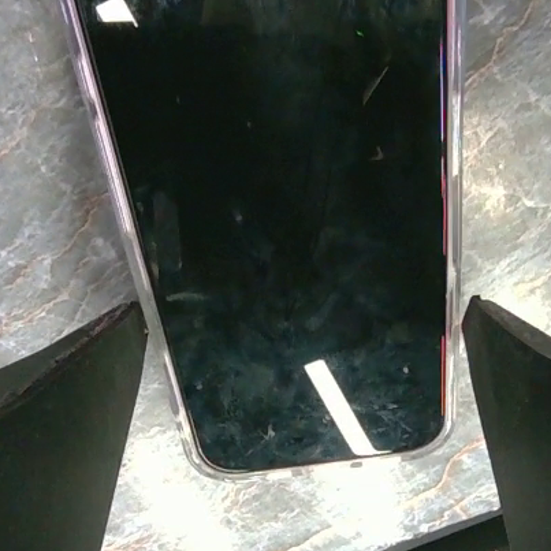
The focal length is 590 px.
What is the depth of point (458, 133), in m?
0.131
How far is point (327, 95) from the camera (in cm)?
12.1
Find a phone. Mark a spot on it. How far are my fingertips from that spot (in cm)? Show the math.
Where the fingertips would meet: at (305, 316), depth: about 14.9 cm
Phone: at (265, 34), depth: about 11.5 cm
Ahead = object depth - fingertip depth = 11.5 - 14.9 = -3.4 cm
Right of the fingertips: about -0.7 cm
Down from the fingertips: about -5.9 cm
Total distance = sqrt(ahead^2 + right^2 + down^2) = sqrt((-3.4)^2 + (-0.7)^2 + (-5.9)^2) = 6.8 cm
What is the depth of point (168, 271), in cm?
13.6
